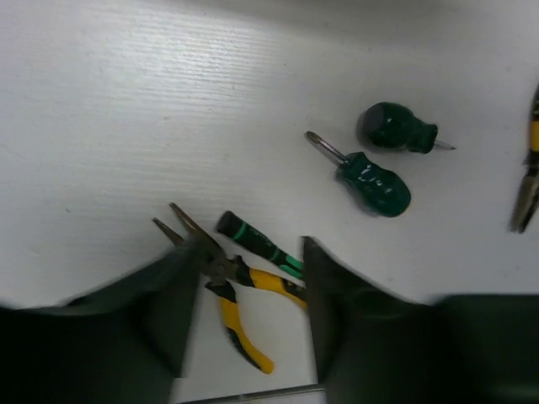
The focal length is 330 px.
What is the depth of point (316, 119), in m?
0.254
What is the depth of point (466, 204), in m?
0.310
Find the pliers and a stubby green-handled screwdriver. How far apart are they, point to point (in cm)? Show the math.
Pliers: at (223, 268), depth ≈ 24.6 cm
Stubby green-handled screwdriver: at (392, 126), depth ≈ 23.9 cm
Offset across the image ≈ 16.1 cm
Depth offset = 24.6 - 23.9 = 0.7 cm
Straight-line distance = √(offset across the image² + depth offset²) = √(16.1² + 0.7²) = 16.1 cm
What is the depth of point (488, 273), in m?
0.337
